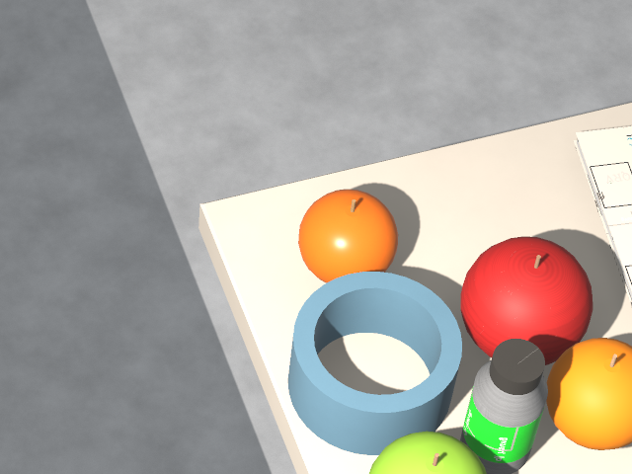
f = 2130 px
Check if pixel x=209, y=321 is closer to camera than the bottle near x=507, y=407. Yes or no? No.
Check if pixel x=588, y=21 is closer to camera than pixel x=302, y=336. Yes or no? No.
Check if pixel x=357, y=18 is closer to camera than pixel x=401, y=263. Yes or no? No.
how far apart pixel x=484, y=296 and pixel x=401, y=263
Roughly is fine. approx 0.1 m
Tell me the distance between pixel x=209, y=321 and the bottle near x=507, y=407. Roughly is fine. It's about 1.1 m.
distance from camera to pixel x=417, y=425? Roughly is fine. Around 1.3 m.
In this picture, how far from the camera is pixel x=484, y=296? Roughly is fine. Roughly 1.3 m from the viewpoint.
